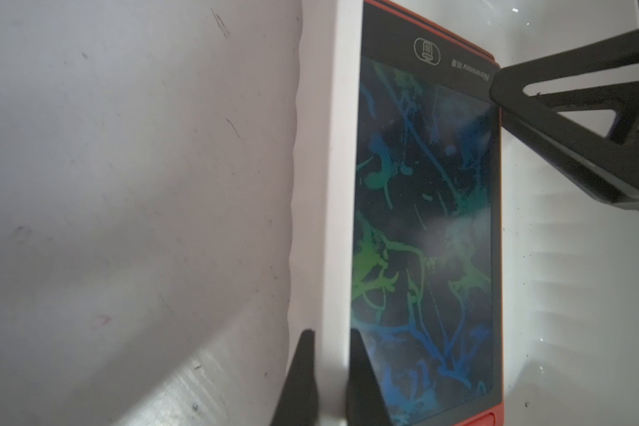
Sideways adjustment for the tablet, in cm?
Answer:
Right: 5.7 cm.
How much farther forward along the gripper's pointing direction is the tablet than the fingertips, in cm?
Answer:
5.6 cm.
